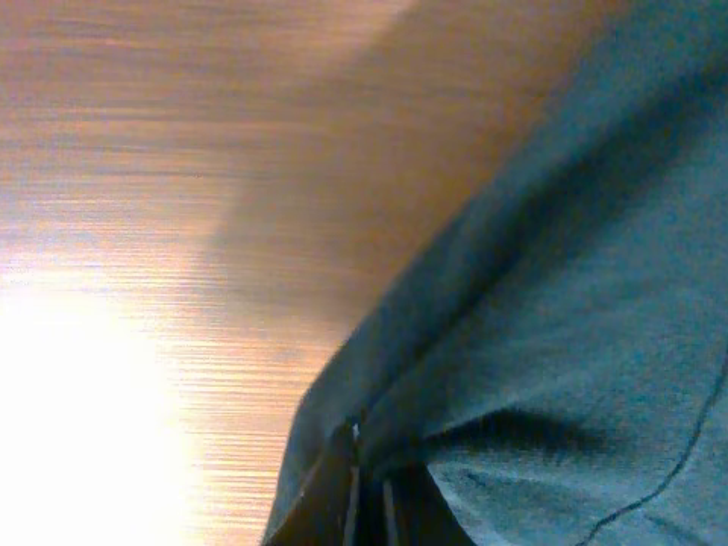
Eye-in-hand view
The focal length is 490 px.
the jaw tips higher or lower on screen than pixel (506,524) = Higher
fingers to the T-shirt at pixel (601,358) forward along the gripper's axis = 4.9 cm
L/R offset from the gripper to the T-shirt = Right 6.8 cm
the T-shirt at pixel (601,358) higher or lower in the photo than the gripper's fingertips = Higher
